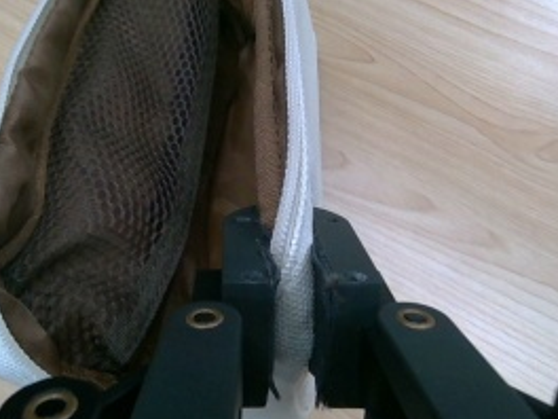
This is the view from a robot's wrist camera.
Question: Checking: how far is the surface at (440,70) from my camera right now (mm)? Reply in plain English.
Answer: In this image, the depth of the surface at (440,70) is roughly 265 mm.

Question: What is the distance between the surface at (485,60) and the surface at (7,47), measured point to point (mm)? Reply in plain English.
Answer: Measured point to point, the surface at (485,60) and the surface at (7,47) are 288 mm apart.

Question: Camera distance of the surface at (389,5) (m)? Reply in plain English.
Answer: From the viewpoint of this photo, the surface at (389,5) is 0.28 m away.

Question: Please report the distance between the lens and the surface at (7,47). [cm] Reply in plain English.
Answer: The surface at (7,47) is at a depth of 28 cm.

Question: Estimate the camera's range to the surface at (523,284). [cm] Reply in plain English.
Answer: Along the camera's viewing axis, the surface at (523,284) is 23 cm out.

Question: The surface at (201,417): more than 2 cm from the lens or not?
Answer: yes

